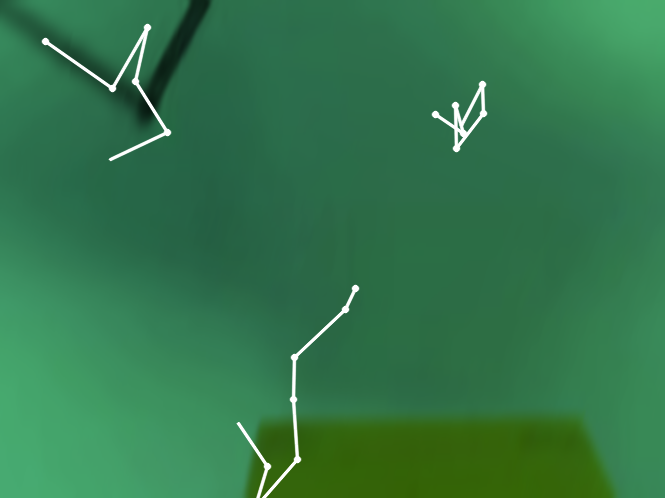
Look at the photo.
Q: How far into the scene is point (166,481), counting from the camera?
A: Point (166,481) sits about 20.4 cm away.
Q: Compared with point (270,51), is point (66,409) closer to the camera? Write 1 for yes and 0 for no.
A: 0
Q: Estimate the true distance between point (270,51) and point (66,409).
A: Roughly 9.8 cm in a straight line.
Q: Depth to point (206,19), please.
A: Around 15.7 cm.
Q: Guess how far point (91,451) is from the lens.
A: That's 20.2 cm.
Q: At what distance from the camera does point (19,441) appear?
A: Close to 20.3 cm.
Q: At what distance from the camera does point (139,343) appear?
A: Estimated at 18.8 cm.
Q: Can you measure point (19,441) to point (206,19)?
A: I get 11.1 cm.
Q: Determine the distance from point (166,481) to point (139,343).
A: About 3.8 cm apart.
